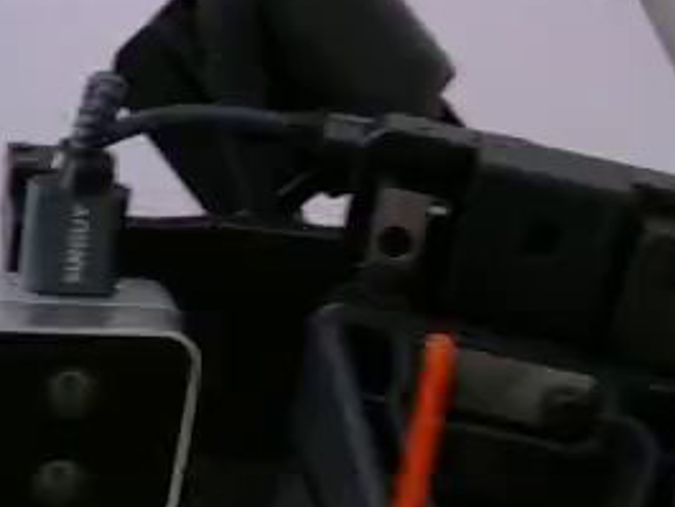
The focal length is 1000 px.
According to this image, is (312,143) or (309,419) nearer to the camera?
(309,419)

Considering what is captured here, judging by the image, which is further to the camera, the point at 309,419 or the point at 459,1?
the point at 459,1

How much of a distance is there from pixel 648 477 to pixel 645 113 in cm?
78.3

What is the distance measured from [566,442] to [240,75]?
120mm

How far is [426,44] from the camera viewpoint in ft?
0.800

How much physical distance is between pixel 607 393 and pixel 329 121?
9.3 cm

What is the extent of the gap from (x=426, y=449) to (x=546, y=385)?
0.030 meters

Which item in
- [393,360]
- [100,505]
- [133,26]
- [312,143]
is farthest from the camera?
[133,26]

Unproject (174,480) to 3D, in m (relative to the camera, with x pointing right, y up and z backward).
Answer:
(-0.029, -0.041, -0.180)

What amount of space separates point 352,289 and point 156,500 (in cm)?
5.2

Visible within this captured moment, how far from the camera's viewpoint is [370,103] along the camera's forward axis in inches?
9.25

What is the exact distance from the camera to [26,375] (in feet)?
0.538

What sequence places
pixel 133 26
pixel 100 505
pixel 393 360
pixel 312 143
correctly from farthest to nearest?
pixel 133 26 > pixel 312 143 > pixel 100 505 > pixel 393 360

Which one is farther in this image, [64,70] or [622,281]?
[64,70]

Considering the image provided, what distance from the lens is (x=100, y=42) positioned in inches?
31.78

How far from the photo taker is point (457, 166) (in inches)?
6.69

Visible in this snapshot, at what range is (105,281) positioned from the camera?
6.80 inches

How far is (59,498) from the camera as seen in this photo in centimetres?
17.4

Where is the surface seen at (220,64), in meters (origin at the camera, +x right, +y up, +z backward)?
(-0.027, 0.044, -0.234)

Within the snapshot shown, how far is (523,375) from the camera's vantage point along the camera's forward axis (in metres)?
0.159

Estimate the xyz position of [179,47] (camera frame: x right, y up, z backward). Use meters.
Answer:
(-0.038, 0.050, -0.240)

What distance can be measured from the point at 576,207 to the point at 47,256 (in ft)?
0.292

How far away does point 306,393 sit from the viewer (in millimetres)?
167
